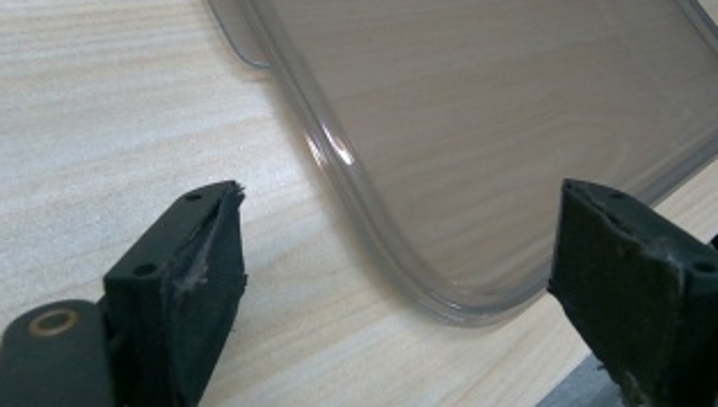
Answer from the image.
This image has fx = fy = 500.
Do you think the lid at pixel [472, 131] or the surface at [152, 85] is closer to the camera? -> the surface at [152, 85]
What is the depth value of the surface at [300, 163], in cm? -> around 14.4 centimeters
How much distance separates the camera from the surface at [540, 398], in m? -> around 0.152 meters
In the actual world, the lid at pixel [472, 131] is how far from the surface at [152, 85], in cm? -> around 11.0 centimeters
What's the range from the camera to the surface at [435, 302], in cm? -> around 14.7 centimeters
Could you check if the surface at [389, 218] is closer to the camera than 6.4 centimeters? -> nope
